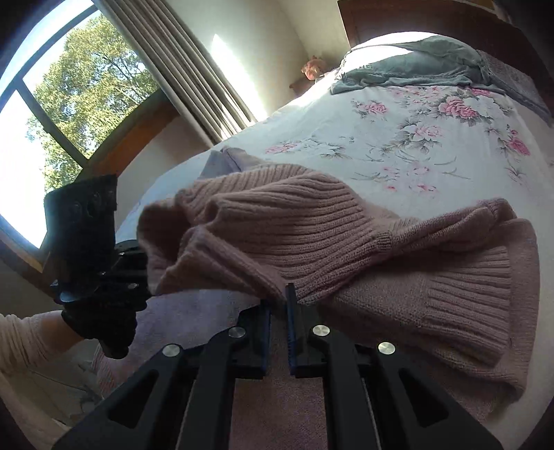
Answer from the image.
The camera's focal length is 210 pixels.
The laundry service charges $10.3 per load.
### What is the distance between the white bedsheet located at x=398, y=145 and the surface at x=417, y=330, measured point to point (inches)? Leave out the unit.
20.2

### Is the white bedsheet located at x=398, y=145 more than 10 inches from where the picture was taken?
Yes

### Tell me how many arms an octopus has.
An octopus has eight arms.

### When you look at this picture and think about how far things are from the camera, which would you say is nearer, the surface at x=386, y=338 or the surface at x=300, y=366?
surface at x=300, y=366

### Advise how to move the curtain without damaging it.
Grip the edge and slide gently.

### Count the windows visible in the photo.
There is one window visible.

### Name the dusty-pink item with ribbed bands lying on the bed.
A knitted sweater

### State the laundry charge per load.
$10.3 per load

